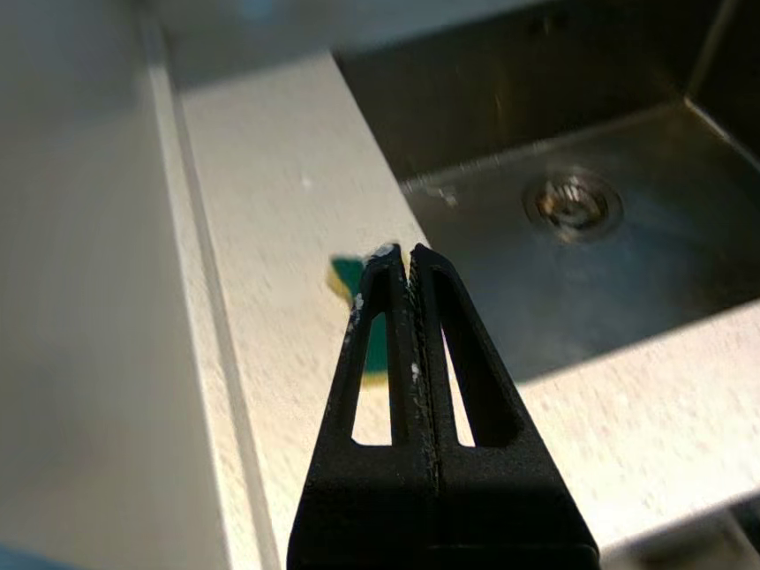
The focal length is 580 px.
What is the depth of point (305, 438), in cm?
34.6
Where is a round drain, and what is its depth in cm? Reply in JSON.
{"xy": [574, 205], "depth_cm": 69.3}
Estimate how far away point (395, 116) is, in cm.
66.4
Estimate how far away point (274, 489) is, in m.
0.331
